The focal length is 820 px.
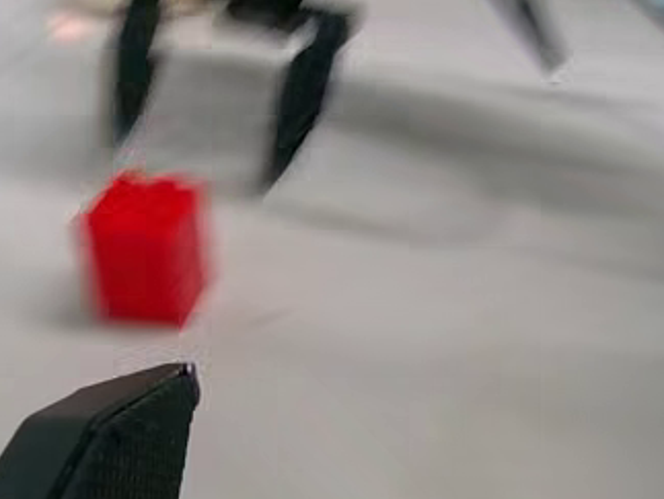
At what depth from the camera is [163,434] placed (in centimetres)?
8.8

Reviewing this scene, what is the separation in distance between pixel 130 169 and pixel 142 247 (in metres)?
0.12

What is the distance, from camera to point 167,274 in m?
0.26

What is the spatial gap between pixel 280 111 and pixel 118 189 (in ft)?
0.32

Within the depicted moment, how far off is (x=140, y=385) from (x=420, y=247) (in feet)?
0.77

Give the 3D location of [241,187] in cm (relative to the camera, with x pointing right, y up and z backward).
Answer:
(-3.7, 2.5, -35.2)

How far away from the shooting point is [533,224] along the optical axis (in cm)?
33.1

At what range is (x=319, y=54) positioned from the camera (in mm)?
347

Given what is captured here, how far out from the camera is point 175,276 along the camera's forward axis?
262 millimetres

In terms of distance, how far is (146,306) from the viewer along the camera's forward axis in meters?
0.26

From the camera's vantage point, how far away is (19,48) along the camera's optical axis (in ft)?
1.64

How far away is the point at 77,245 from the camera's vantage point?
12.42 inches

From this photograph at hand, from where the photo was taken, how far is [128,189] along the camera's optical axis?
268 millimetres

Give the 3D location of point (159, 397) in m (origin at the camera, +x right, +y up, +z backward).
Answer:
(-0.018, -0.016, -0.089)

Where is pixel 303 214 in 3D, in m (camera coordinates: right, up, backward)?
(-0.011, 0.014, -0.334)
